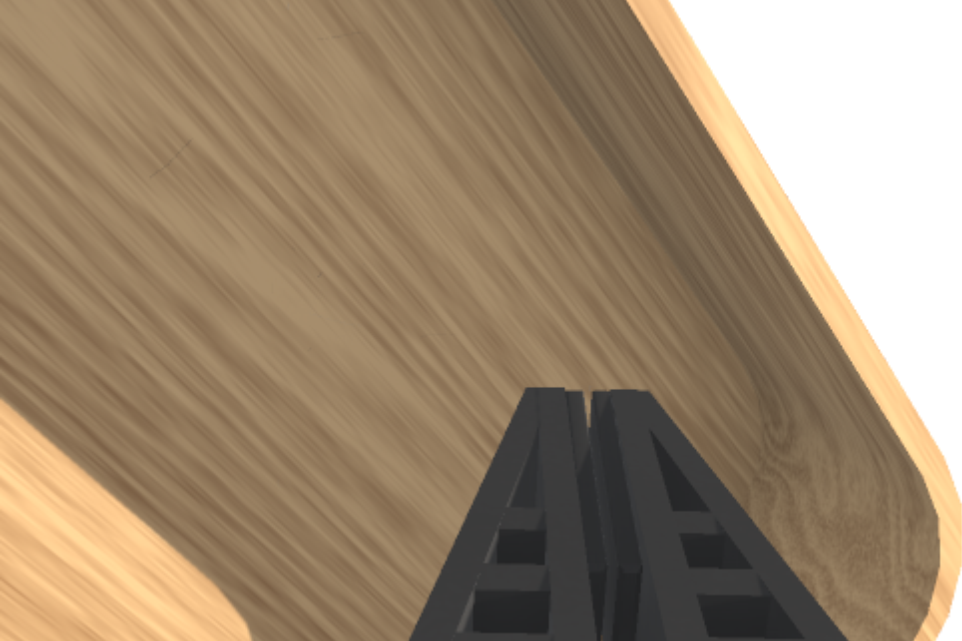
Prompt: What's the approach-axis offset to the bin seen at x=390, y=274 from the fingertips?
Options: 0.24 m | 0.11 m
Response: 0.11 m

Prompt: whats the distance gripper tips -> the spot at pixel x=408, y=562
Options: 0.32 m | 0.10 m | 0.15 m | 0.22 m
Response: 0.15 m

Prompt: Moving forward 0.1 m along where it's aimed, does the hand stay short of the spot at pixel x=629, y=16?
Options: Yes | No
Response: No

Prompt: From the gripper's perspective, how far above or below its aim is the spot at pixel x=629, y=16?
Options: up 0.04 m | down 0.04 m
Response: up 0.04 m

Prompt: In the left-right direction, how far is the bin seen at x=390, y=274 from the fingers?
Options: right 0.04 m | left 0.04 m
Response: left 0.04 m

